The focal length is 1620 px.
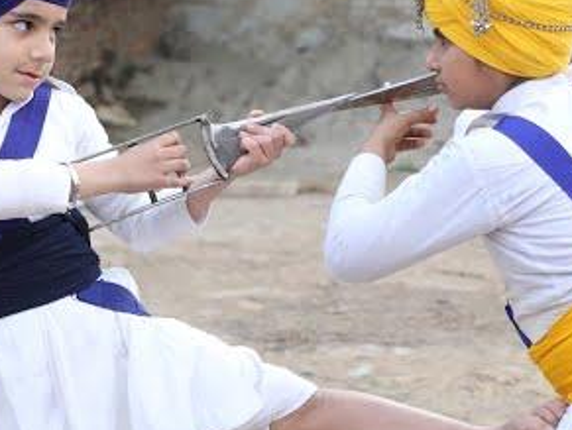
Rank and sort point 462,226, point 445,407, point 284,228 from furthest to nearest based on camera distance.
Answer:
1. point 284,228
2. point 445,407
3. point 462,226

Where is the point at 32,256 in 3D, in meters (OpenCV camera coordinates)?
(-0.49, 0.08, 3.17)

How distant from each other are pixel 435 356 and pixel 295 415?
3457 mm

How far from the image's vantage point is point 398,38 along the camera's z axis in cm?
1480

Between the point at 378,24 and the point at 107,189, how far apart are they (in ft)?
39.8

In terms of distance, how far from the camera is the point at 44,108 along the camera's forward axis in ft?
10.7

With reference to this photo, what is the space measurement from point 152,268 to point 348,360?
2238mm

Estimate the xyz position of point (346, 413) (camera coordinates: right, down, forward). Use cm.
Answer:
(13, 42, 343)

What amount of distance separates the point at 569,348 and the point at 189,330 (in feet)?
2.71

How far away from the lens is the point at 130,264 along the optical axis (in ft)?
29.0

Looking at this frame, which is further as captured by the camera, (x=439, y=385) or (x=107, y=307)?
(x=439, y=385)

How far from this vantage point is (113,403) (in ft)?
10.5

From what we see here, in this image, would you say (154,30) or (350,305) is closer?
(350,305)

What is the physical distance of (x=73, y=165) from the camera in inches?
122

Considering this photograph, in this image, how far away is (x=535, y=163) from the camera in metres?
2.81

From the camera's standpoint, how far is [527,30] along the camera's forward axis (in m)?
2.88

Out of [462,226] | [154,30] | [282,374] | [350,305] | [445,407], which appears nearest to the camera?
[462,226]

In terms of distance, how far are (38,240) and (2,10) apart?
0.45 m

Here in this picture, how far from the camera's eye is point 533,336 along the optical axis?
9.76ft

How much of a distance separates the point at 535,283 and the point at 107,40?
1280 centimetres

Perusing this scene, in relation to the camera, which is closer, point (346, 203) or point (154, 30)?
point (346, 203)

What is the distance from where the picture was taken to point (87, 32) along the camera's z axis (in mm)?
15204

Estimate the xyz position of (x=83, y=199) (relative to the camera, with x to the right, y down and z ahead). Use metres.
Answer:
(-0.39, -0.03, 3.14)
